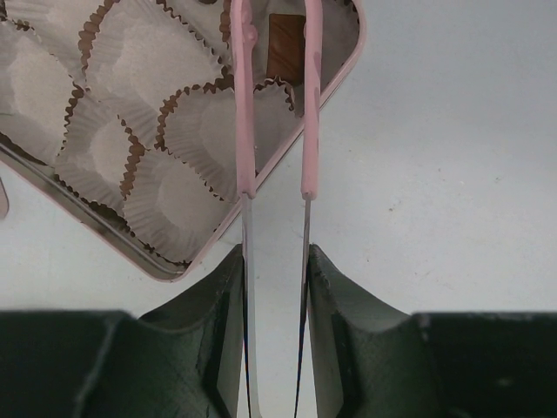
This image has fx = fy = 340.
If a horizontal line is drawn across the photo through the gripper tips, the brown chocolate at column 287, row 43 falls above it.
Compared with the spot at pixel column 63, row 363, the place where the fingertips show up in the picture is higher.
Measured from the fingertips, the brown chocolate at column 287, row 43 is 111mm away.
